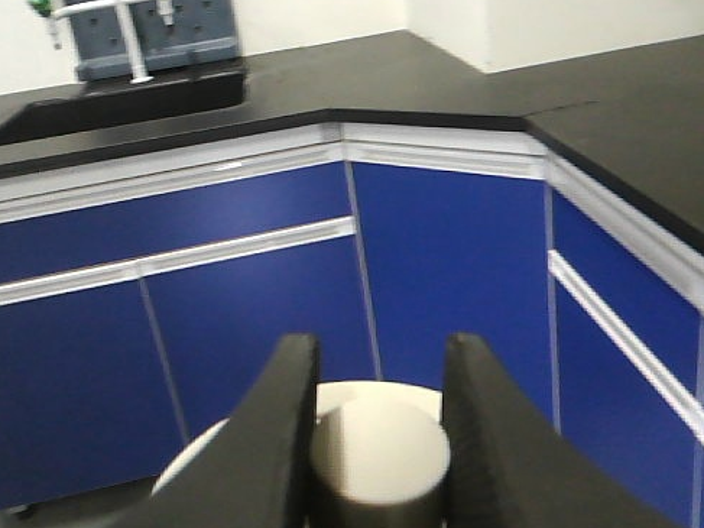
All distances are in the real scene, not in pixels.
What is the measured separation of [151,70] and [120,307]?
2.337 feet

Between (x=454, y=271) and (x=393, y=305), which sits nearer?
(x=454, y=271)

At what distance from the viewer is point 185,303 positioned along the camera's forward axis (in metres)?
1.352

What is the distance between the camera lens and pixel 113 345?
4.501 feet

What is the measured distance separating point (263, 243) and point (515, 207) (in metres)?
0.479

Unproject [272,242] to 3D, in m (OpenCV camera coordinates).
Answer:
(-0.147, -0.040, 1.321)

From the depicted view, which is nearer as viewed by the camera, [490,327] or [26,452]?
[490,327]

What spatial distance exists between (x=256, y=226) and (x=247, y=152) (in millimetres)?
140

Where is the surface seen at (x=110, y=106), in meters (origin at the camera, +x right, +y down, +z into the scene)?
(-0.550, -0.360, 1.629)

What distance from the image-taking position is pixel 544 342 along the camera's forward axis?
1.166m

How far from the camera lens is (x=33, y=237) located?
1263 millimetres

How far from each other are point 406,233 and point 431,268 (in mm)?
75

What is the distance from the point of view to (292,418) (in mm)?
90

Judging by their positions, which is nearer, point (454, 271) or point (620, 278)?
point (620, 278)

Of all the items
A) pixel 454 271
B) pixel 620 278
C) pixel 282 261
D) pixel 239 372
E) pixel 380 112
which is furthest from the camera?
pixel 239 372

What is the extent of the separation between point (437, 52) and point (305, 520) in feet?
4.931

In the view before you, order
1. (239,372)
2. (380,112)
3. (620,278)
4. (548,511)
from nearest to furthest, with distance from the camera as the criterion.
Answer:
(548,511)
(620,278)
(380,112)
(239,372)

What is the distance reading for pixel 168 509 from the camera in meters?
0.076

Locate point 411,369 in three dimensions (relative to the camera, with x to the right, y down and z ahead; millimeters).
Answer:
(116, 207, 1406)

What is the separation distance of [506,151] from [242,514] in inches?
40.36

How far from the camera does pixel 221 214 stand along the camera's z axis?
4.215ft

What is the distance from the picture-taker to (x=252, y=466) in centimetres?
8.2

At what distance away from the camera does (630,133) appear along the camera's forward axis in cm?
85.2
